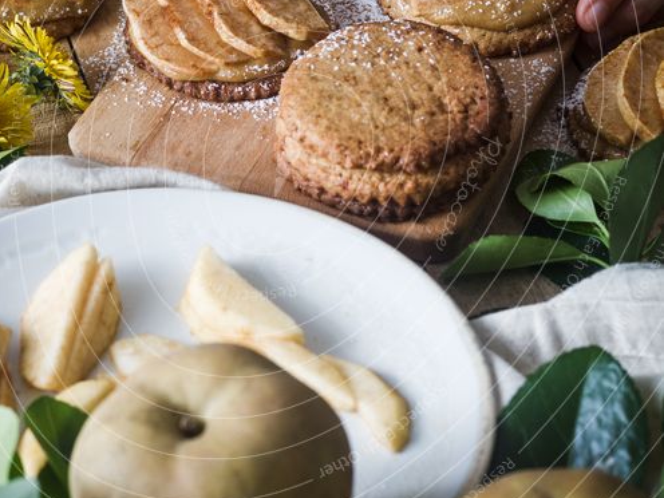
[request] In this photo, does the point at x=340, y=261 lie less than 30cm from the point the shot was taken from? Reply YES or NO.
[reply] NO
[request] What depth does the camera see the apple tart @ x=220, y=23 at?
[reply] Around 68.0cm
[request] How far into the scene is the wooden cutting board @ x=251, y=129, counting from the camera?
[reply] Around 66.7cm
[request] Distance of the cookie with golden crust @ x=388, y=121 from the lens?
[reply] Around 62.5cm
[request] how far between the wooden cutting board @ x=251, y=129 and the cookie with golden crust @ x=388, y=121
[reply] Around 6.5cm
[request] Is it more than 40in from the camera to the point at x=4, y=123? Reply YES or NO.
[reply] NO
